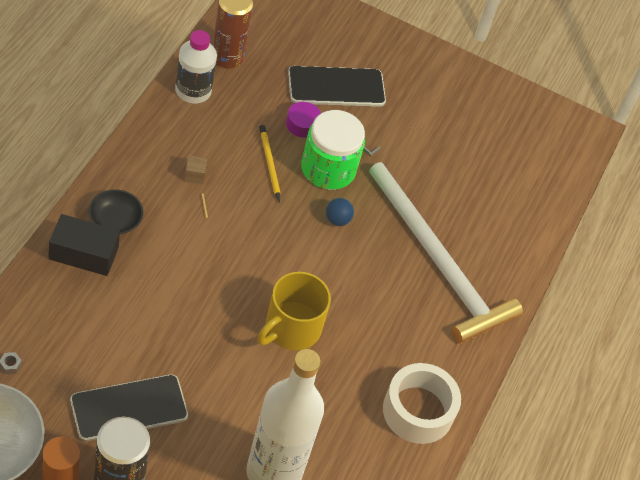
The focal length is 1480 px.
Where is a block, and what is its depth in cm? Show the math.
Position in the image: (84, 244)
Edge pixels: (52, 235), (115, 254)
Apparent size = sqrt((115 - 52)^2 + (254 - 235)^2) = 66 px
True size ≈ 9.3 cm
Distance from the camera = focal length * true size / apparent size = 1480 * 9.3 / 66 = 208.5 cm
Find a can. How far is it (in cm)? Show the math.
Position in the image: (122, 450)
Edge pixels: (96, 447), (148, 450)
Apparent size = sqrt((148 - 96)^2 + (450 - 447)^2) = 52 px
True size ≈ 6.4 cm
Distance from the camera = focal length * true size / apparent size = 1480 * 6.4 / 52 = 182.2 cm
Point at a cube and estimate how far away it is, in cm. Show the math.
Position in the image: (195, 170)
Edge pixels: (194, 182), (197, 157)
Apparent size = sqrt((197 - 194)^2 + (182 - 157)^2) = 25 px
True size ≈ 3.8 cm
Distance from the camera = focal length * true size / apparent size = 1480 * 3.8 / 25 = 225.0 cm
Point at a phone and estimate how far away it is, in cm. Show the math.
Position in the image: (131, 401)
Edge pixels: (74, 418), (182, 396)
Apparent size = sqrt((182 - 74)^2 + (418 - 396)^2) = 110 px
True size ≈ 14.8 cm
Distance from the camera = focal length * true size / apparent size = 1480 * 14.8 / 110 = 199.1 cm
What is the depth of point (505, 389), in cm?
289.8
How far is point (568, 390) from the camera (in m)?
2.920
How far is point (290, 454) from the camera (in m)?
1.860
